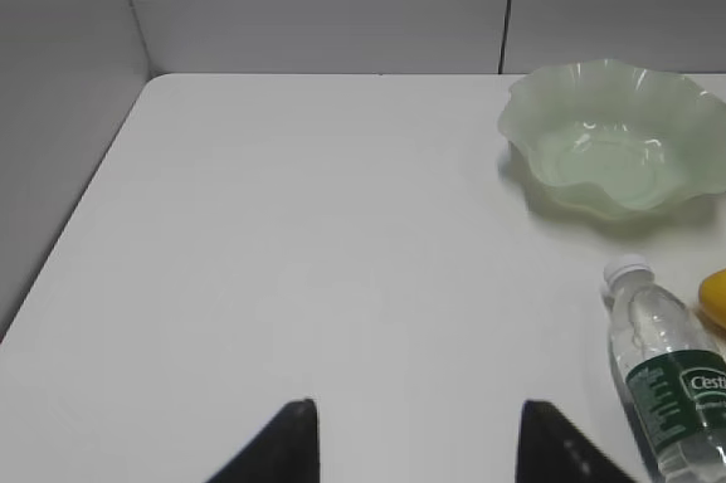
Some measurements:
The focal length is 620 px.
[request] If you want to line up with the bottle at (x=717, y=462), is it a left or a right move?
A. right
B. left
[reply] A
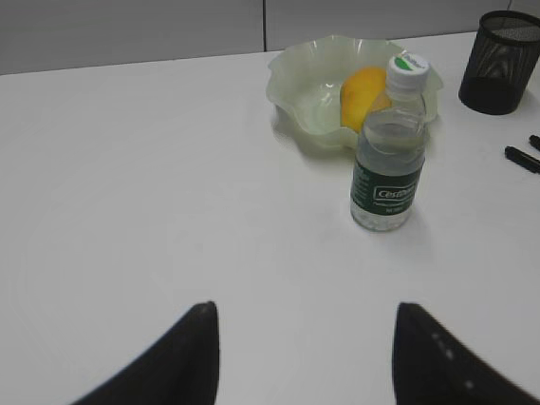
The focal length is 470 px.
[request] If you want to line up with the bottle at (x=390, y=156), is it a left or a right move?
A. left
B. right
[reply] B
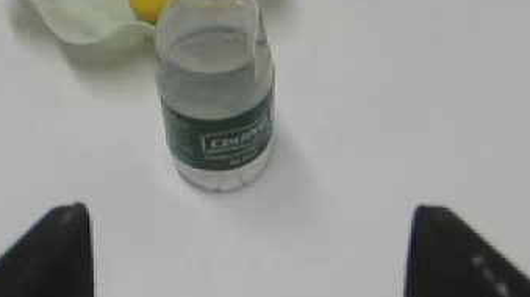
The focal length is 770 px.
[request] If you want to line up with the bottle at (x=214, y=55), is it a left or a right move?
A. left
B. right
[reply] A
